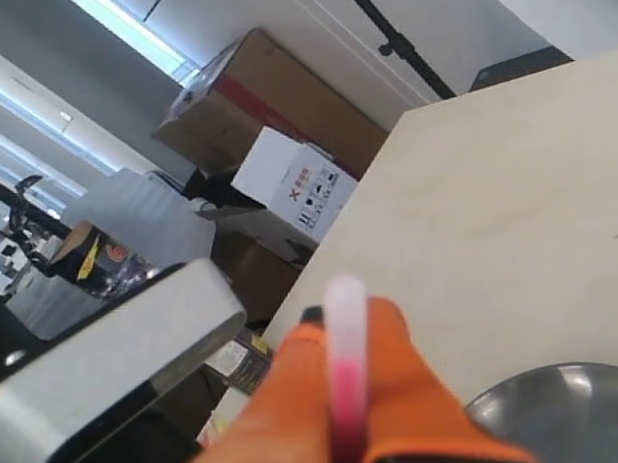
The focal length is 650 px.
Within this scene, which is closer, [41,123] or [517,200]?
[517,200]

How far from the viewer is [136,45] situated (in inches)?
119.03

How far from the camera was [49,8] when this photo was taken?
9.939ft

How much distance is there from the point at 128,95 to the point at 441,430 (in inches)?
131.21

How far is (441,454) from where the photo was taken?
0.236ft

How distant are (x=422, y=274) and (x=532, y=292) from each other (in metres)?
0.149

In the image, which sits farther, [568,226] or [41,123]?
[41,123]

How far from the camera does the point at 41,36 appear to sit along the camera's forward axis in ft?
10.176

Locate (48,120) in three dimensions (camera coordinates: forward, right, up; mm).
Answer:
(3406, -1327, 572)

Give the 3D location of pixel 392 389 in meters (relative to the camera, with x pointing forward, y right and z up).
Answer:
(0.087, 0.011, -0.020)

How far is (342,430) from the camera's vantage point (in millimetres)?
86

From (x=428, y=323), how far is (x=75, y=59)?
9.796 ft

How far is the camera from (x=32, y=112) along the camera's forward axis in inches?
133.67

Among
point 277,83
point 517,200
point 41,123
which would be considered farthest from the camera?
point 41,123

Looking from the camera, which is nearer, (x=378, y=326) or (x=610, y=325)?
(x=378, y=326)

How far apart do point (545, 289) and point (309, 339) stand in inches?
16.52

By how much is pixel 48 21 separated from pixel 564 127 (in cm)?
298.8

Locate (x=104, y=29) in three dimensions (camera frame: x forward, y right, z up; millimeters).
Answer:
(3059, -952, 942)

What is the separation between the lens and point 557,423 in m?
0.397

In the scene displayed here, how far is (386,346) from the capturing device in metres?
0.099

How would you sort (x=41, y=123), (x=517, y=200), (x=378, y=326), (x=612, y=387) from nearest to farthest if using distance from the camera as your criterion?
(x=378, y=326)
(x=612, y=387)
(x=517, y=200)
(x=41, y=123)

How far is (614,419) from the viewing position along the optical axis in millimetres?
371

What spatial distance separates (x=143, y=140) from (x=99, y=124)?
0.741 feet
